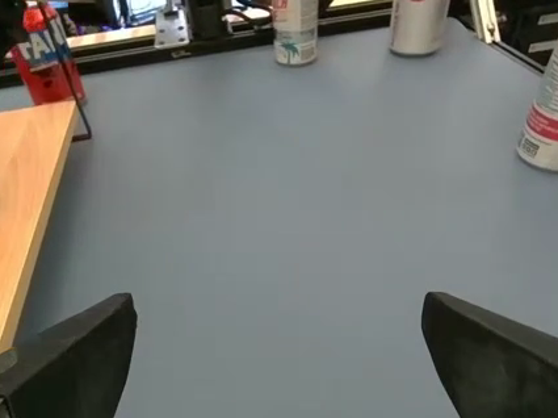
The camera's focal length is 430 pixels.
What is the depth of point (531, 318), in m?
0.282
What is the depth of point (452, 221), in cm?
35.4
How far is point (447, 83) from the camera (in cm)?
53.9
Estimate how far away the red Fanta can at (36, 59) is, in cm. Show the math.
Actual size ~ 6.9 cm
Edges: (15, 67), (69, 49)
Size in the image = sqrt((69 - 15)**2 + (67 - 49)**2) = 57 px
Distance = focal length * actual size / size in the image = 430 * 6.9 / 57 = 52.1 cm
